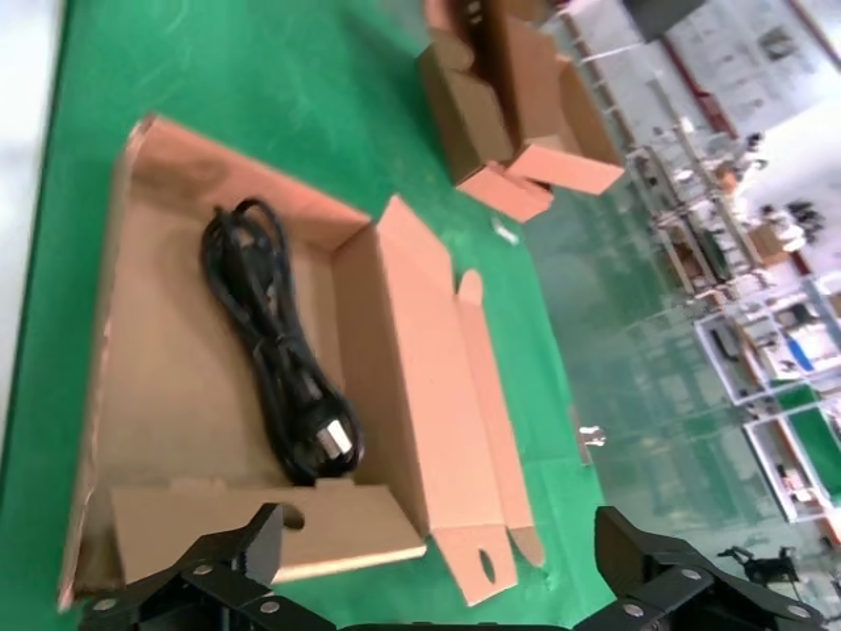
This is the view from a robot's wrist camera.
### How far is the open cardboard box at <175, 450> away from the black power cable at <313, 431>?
The estimated distance from the black power cable at <313, 431> to the open cardboard box at <175, 450> is 75 mm.

